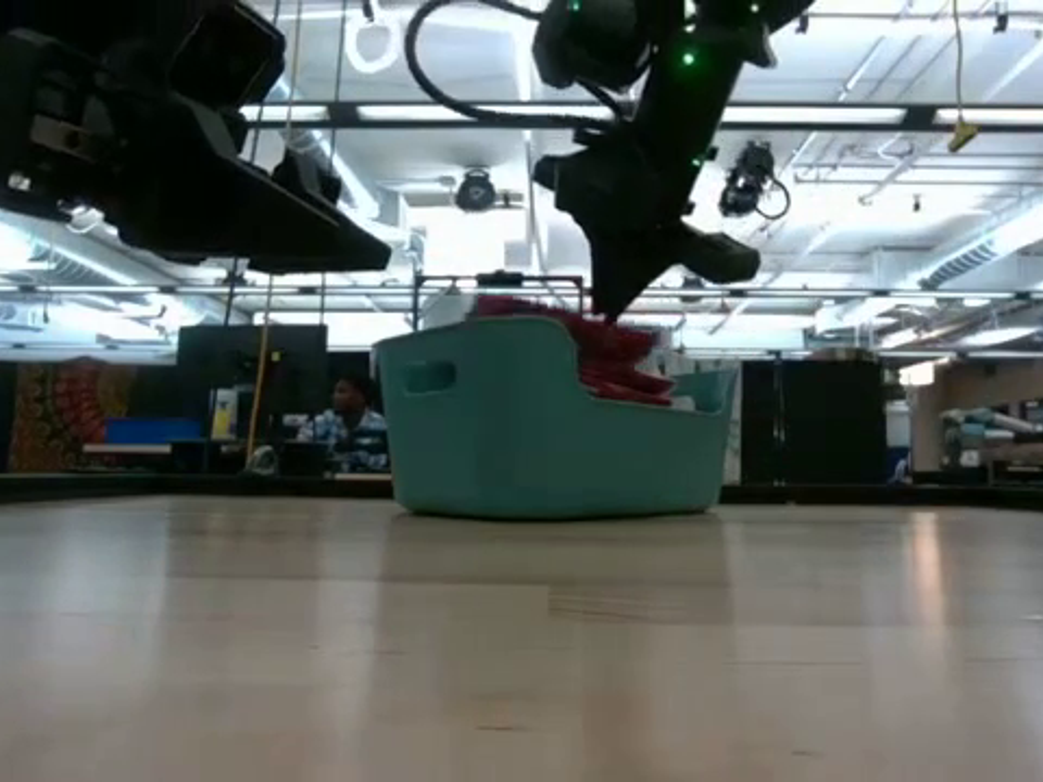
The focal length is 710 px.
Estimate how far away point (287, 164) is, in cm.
32.6
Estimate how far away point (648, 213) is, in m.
0.446
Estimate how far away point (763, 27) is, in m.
0.437
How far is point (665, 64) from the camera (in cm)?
44.7
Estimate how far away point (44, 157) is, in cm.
24.5
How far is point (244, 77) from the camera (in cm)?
31.9
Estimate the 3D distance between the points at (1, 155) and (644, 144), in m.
0.354
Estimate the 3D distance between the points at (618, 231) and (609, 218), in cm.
8.3
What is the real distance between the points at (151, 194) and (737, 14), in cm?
37.8
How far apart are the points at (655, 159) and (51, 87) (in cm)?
32.9
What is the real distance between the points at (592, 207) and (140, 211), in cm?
26.1
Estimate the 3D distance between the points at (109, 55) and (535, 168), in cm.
33.3
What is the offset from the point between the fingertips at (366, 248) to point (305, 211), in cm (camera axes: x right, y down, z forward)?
-1.7, -1.0, -2.2
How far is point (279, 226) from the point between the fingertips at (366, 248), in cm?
3.5
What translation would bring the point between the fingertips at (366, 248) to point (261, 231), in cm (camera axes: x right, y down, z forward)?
-3.4, -0.2, -2.2
